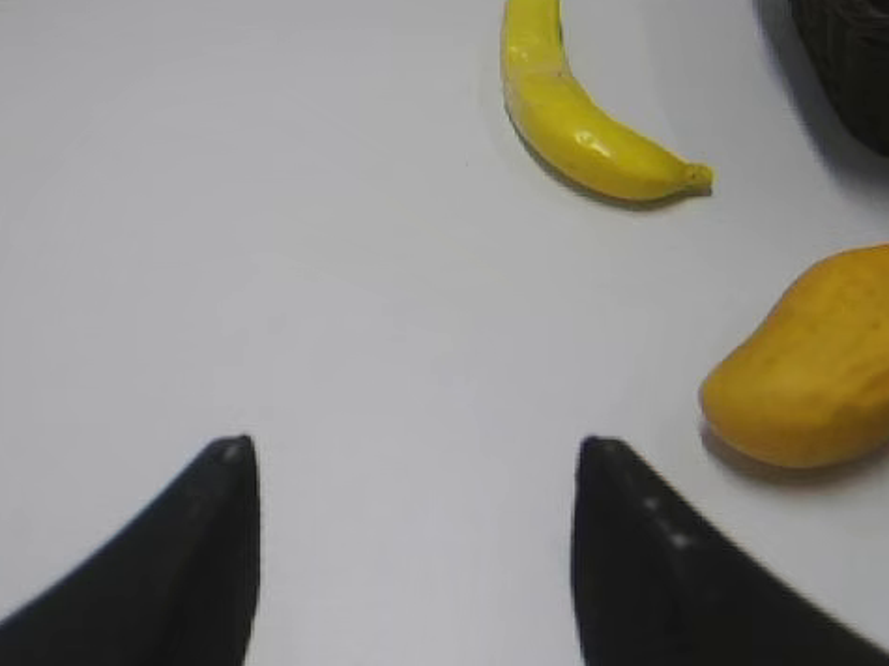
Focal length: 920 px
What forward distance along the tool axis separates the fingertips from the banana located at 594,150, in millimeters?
327 millimeters

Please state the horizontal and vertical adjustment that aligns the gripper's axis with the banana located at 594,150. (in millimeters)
90 millimeters right, then 34 millimeters down

